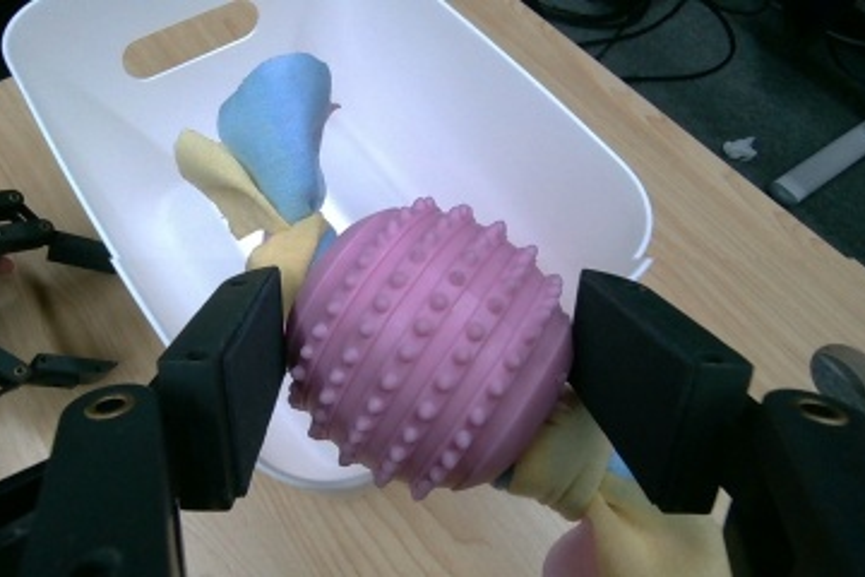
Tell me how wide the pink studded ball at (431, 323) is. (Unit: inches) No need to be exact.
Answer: 2 inches
